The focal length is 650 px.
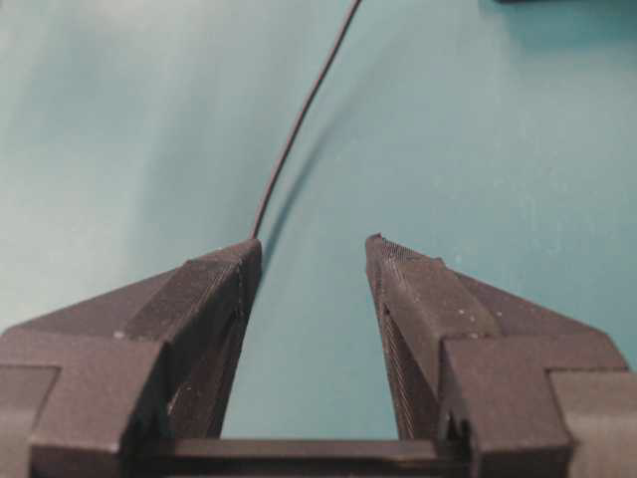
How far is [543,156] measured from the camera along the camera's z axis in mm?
300

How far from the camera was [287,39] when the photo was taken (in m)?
0.348

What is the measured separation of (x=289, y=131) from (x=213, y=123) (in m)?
0.039

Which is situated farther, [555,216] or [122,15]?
[122,15]

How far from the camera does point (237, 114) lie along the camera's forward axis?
325mm

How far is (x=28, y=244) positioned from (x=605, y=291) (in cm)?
25.4

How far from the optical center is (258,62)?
34.1 centimetres

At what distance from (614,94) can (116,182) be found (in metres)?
0.245

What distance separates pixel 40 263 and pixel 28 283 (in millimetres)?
10

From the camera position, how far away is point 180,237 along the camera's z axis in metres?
0.293

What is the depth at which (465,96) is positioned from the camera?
0.319 m

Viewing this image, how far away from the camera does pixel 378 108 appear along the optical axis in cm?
31.9

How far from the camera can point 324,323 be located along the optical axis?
0.268 meters

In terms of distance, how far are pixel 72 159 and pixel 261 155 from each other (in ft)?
0.311

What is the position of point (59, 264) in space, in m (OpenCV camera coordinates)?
(-0.116, 0.008, 0.292)

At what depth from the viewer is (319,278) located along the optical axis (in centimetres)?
27.8

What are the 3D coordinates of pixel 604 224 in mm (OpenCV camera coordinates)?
(125, -10, 279)

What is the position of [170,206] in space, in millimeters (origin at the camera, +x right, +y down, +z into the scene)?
(-67, -19, 302)

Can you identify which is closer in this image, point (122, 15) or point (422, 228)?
point (422, 228)

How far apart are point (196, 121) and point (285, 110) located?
45 millimetres
